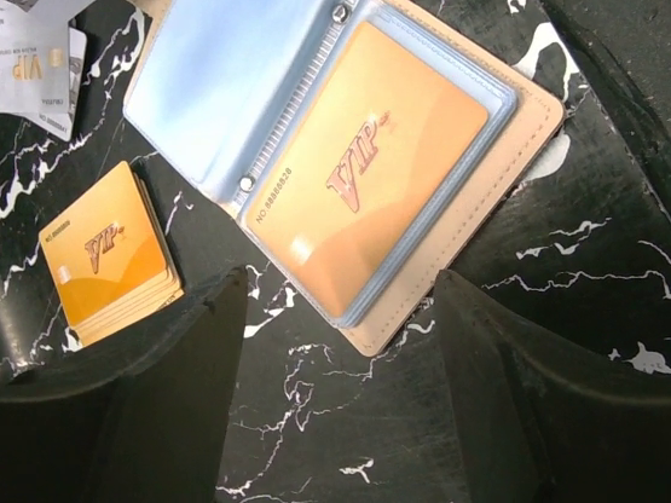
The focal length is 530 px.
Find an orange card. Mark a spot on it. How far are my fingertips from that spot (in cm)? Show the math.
Where the fingertips would meet: pixel (337, 280), depth ≈ 14.9 cm
Orange card: pixel (388, 128), depth ≈ 16.5 cm
Forward = object depth - fingertip depth = 16.5 - 14.9 = 1.6 cm
Right of the fingertips ≈ 1.6 cm
Down from the fingertips ≈ -4.6 cm
Total distance = sqrt(forward^2 + right^2 + down^2) = sqrt(1.6^2 + 1.6^2 + (-4.6)^2) = 5.1 cm
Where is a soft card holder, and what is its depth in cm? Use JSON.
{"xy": [339, 119], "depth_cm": 17.4}
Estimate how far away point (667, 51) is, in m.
0.142
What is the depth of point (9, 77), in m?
0.279
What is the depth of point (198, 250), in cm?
22.6
